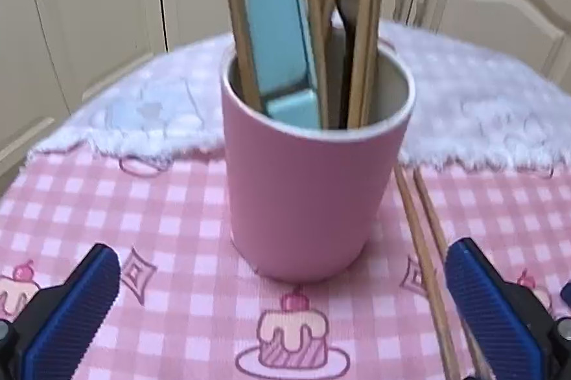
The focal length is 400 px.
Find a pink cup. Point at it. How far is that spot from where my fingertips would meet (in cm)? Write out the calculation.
Where the fingertips would meet: pixel (280, 237), depth ≈ 13.1 cm
Pink cup: pixel (304, 191), depth ≈ 15.3 cm
Forward = object depth - fingertip depth = 15.3 - 13.1 = 2.2 cm
Right of the fingertips ≈ 0.9 cm
Down from the fingertips ≈ -1.2 cm
Distance = √(forward² + right² + down²) = √(2.2² + 0.9² + (-1.2)²) = 2.7 cm
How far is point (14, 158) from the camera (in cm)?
101.3
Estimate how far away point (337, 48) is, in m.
0.189
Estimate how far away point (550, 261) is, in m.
0.215
